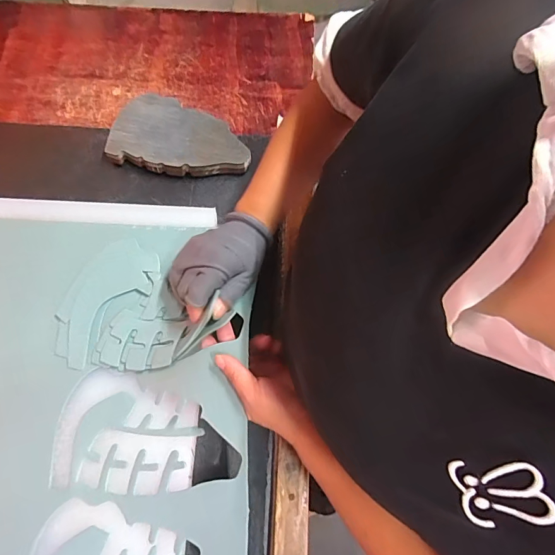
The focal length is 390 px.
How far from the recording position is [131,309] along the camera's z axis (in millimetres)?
435

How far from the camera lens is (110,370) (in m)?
0.411

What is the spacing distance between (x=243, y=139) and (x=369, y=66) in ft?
0.970

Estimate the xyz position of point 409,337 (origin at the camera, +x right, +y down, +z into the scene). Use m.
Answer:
(0.072, 0.033, 0.219)

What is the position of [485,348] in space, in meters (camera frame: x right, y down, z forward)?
(0.096, 0.033, 0.185)

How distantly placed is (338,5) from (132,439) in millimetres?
2068

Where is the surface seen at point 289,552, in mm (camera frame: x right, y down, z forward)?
(11, 263, 372)

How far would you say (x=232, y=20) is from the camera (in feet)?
2.105

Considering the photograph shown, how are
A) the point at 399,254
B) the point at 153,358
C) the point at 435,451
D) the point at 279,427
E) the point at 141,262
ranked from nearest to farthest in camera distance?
the point at 435,451
the point at 399,254
the point at 279,427
the point at 153,358
the point at 141,262

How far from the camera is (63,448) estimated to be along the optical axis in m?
0.385

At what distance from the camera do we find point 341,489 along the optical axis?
33.5cm

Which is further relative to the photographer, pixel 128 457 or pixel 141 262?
pixel 141 262

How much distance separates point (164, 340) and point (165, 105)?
0.351 metres

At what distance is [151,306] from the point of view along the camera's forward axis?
437 millimetres

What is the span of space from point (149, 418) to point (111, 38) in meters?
0.612

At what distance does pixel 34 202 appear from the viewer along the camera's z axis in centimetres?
48.1

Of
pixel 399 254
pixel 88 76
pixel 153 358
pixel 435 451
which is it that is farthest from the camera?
pixel 88 76

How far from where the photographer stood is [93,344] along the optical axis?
419mm

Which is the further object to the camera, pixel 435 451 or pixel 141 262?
pixel 141 262

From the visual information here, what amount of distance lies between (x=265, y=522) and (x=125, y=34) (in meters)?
0.742

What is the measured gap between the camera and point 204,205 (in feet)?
1.645

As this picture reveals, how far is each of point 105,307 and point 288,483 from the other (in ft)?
0.900

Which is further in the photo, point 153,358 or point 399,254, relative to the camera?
point 153,358
